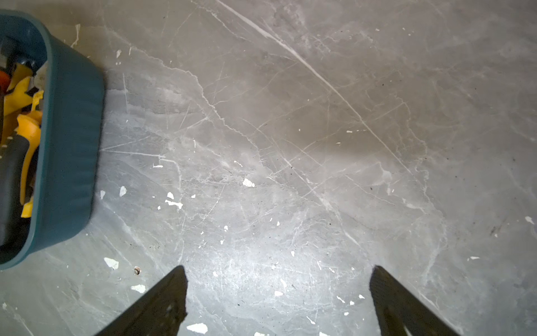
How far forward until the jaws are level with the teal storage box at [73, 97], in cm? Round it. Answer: 16 cm
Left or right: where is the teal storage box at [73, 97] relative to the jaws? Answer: left
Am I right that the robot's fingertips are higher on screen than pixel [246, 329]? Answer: yes
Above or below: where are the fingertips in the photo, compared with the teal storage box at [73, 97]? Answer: below
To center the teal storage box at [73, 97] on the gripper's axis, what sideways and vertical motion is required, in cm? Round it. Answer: left: 23 cm / up: 6 cm
